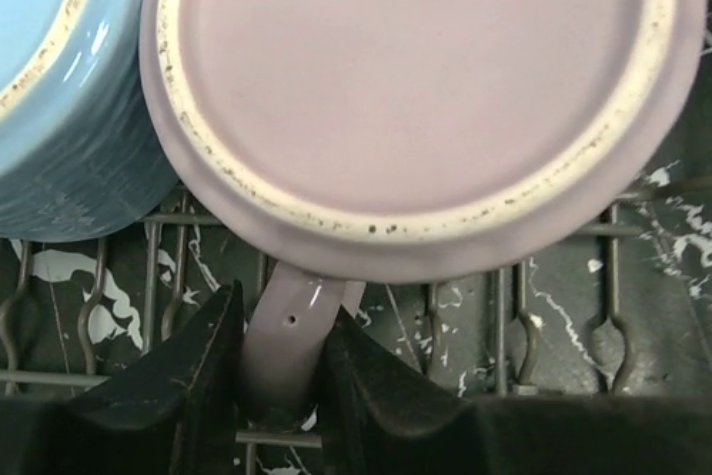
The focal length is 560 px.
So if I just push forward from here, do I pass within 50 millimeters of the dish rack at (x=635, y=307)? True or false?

False

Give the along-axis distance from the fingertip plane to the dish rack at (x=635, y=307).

1.8 centimeters

